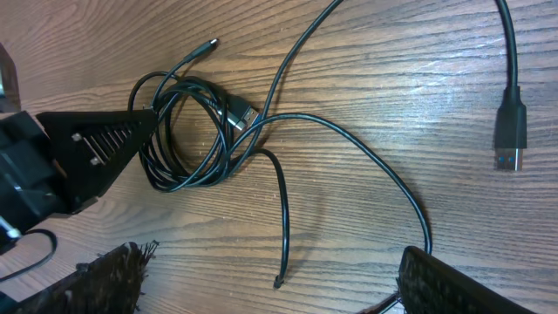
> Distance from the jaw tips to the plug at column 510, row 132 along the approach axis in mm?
89 mm.
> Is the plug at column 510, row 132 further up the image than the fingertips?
Yes.
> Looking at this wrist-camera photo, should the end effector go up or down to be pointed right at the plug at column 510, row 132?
Up.
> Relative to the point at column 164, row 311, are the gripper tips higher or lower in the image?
Higher.
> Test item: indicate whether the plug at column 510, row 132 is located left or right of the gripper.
Right.
